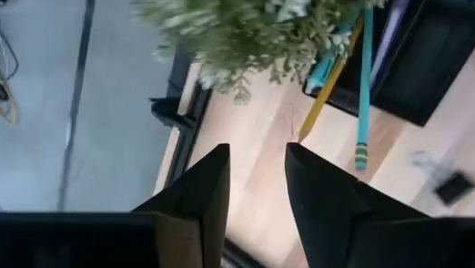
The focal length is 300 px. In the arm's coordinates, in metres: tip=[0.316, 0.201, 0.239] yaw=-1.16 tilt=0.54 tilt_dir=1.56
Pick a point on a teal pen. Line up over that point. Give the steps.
Teal pen: pixel (365, 95)
Spot straight below the gripper: (352, 97)
Offset right in the picture ≈ 0.023 m
Offset up in the picture ≈ 0.012 m
Picture right, in the arm's axes = (cos(yaw), sin(yaw)) = (cos(-1.16), sin(-1.16)) = (0.399, -0.917)
Picture up, in the arm's axes = (-sin(yaw), cos(yaw)) = (0.917, 0.399)
Move = offset right × picture right + offset up × picture up = 0.023 × (0.399, -0.917) + 0.012 × (0.917, 0.399) = (0.020, -0.016) m
Target = tip + move = (0.316, 0.201) + (0.020, -0.016) = (0.336, 0.185) m
Distance to move = √(0.020² + (-0.016)²) = 0.026 m
Lined up to begin with (within 0.02 m)? 0.026 ≥ 0.02, so no
